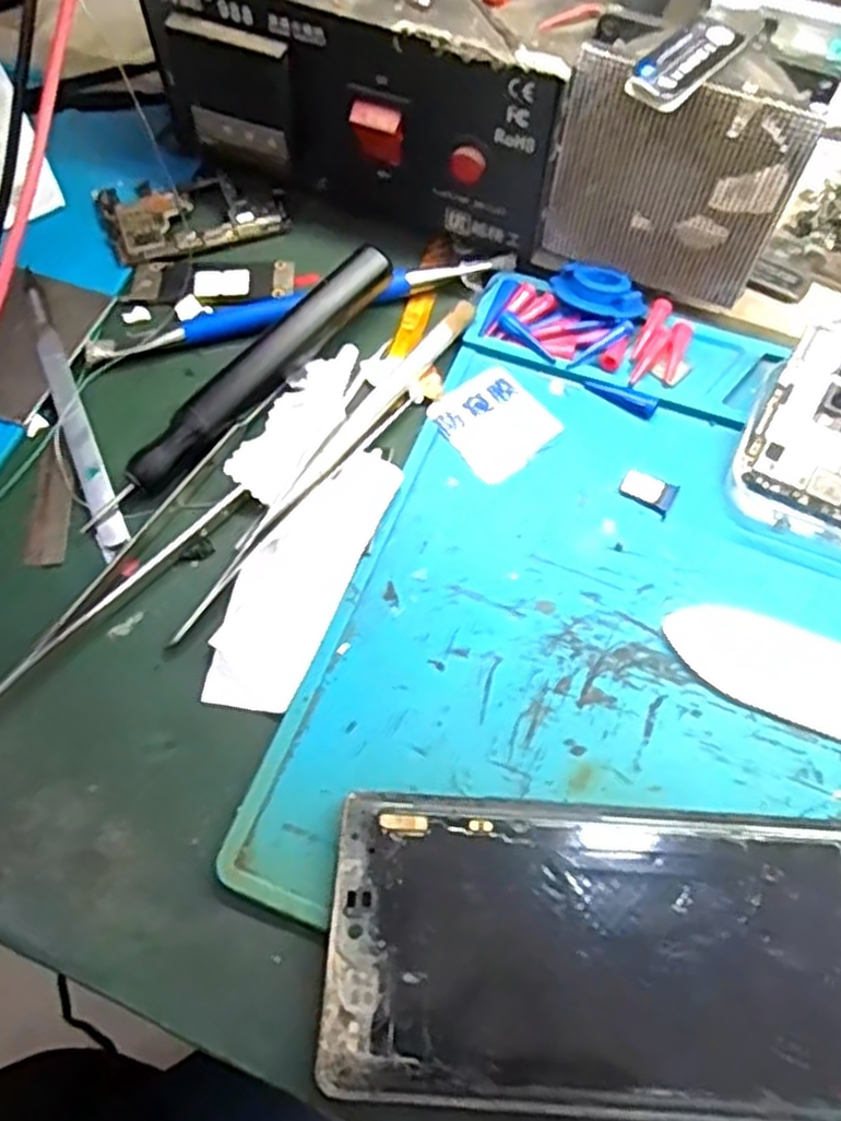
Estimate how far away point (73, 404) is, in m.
0.297
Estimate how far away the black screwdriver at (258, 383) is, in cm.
29.6
